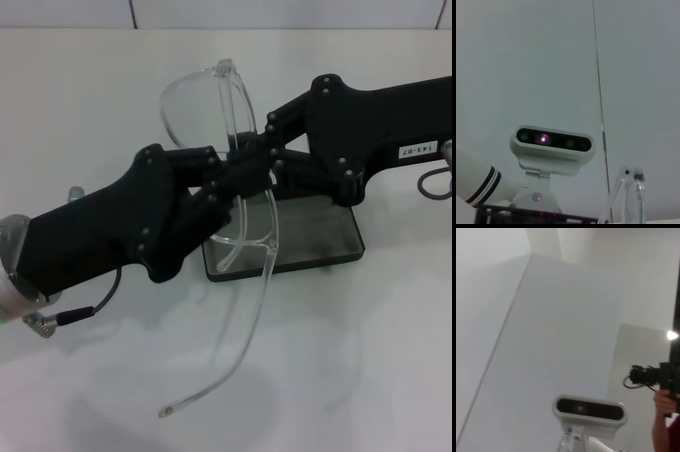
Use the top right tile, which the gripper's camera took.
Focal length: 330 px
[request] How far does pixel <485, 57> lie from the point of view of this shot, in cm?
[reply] About 75.6cm
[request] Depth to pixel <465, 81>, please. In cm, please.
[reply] About 76.3cm
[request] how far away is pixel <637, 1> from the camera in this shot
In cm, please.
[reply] About 73.7cm
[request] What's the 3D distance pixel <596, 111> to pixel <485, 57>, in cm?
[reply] About 28.6cm
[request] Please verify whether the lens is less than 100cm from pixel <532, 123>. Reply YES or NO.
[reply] YES
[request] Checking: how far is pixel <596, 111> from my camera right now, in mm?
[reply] About 769mm
